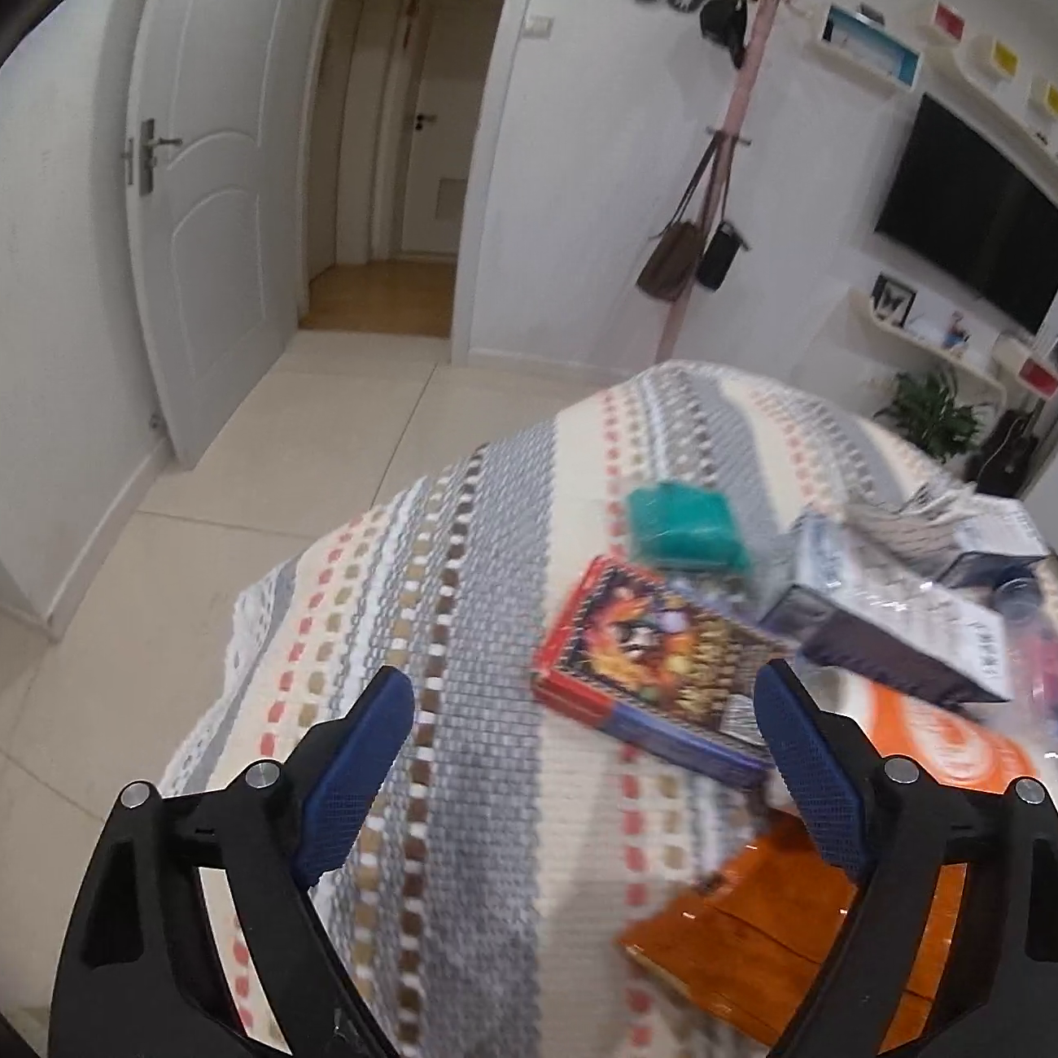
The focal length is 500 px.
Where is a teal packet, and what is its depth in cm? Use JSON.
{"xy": [679, 522], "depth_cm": 20.9}
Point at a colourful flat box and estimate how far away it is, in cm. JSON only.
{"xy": [661, 659], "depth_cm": 16.8}
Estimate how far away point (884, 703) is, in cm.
13.6
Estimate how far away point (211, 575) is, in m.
0.935
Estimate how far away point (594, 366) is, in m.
1.751
